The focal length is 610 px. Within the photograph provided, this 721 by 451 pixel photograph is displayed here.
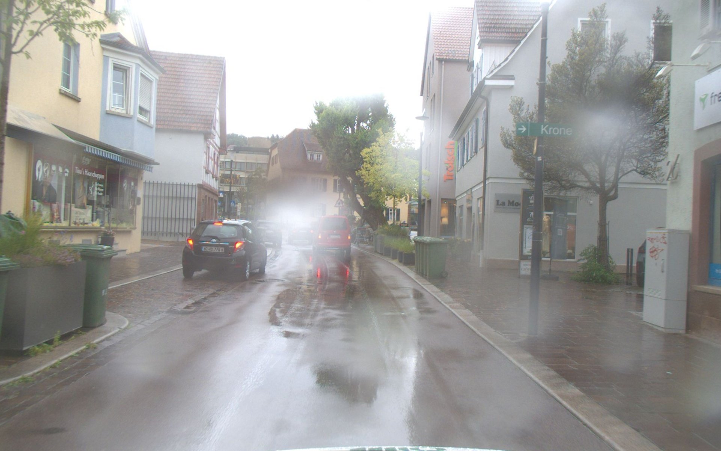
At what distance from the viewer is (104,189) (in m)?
22.4

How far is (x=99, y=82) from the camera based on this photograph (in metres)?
18.3

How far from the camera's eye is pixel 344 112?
3744 centimetres

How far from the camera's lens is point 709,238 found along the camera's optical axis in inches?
346

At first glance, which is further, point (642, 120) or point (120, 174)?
point (120, 174)

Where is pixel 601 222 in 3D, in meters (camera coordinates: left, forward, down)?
(-7.04, 18.13, 0.02)

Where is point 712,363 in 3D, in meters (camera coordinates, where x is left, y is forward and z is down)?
(-4.86, 8.51, 1.89)

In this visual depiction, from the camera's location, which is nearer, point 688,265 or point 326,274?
point 688,265

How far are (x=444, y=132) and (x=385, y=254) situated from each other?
1248 cm

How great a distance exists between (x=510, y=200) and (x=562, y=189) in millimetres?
3248

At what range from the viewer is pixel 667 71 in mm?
8584

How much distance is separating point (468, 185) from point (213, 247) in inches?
604

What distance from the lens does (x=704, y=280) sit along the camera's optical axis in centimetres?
879

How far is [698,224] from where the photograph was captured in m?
8.95

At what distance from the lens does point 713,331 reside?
27.7ft

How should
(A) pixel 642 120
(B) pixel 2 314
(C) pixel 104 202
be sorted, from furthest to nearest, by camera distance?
(C) pixel 104 202 > (A) pixel 642 120 > (B) pixel 2 314

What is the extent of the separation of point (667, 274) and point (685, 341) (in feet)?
3.21

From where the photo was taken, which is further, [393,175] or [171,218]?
[171,218]

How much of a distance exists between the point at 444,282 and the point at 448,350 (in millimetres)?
10125

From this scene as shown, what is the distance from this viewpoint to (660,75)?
8.73 meters

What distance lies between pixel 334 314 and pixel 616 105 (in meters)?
10.1

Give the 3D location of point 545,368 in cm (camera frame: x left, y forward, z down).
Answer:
(-190, 643, 148)

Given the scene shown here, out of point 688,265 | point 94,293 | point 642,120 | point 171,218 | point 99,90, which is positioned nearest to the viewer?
point 94,293
